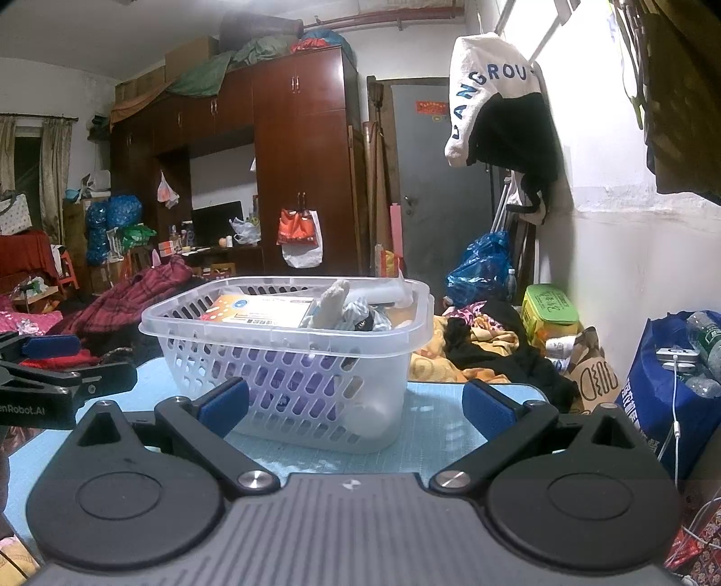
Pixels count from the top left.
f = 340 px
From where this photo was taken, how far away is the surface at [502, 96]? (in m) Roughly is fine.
About 1.04 meters.
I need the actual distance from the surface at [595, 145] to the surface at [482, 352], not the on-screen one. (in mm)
Roughly 747 millimeters.
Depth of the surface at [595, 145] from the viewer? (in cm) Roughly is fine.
75 centimeters from the camera.
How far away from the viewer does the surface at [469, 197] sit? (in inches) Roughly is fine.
It's 97 inches away.
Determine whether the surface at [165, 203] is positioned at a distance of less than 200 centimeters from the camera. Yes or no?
no
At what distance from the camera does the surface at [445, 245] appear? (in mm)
Roughly 2588 millimeters from the viewpoint.
